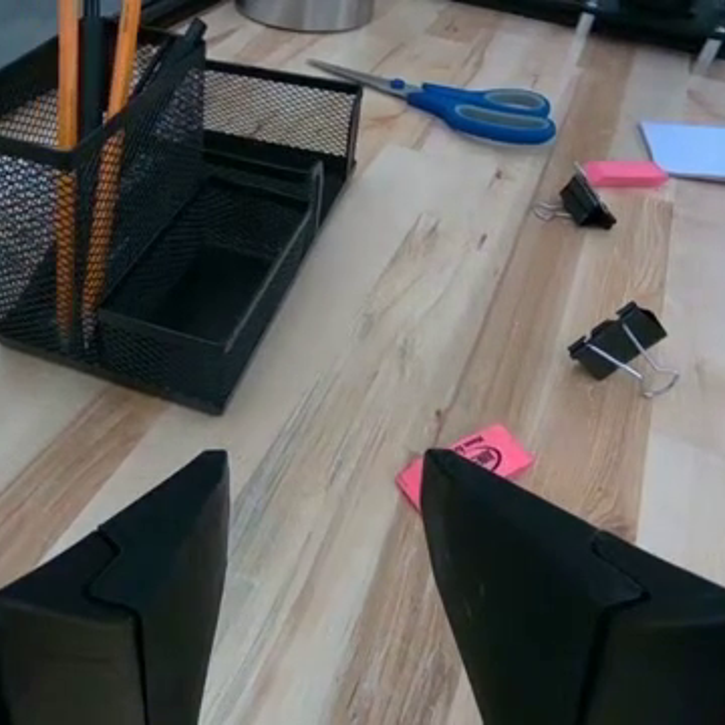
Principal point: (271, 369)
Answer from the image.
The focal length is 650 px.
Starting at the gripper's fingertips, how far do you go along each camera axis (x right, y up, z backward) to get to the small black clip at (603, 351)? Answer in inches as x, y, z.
[5.1, 1.1, -6.5]
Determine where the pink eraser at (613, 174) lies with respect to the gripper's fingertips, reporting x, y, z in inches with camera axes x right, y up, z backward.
[8.0, 5.6, -11.6]
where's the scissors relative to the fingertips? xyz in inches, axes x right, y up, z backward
[5.7, 7.5, -12.8]
